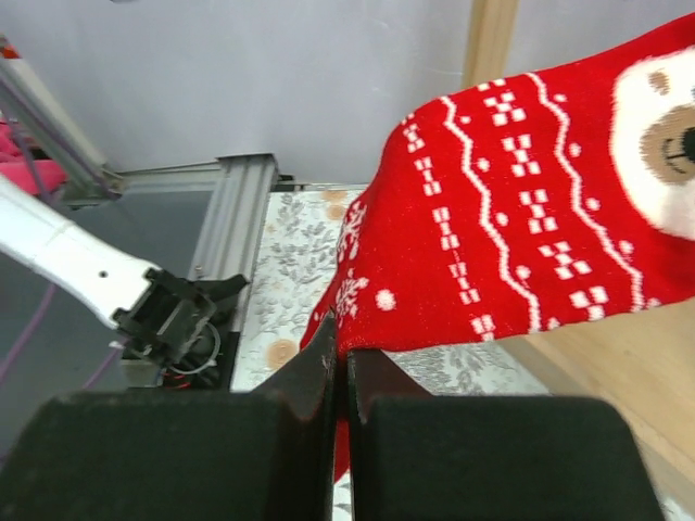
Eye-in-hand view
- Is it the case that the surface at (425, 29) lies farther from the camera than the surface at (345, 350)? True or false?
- true
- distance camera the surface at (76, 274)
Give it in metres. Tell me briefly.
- About 0.372 metres.
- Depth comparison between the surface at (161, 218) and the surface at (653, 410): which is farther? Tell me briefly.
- I'd go with the surface at (161, 218).
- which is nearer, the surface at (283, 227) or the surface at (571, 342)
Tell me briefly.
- The surface at (571, 342) is in front.
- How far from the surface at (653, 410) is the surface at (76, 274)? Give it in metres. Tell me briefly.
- Straight line: 0.568 metres.
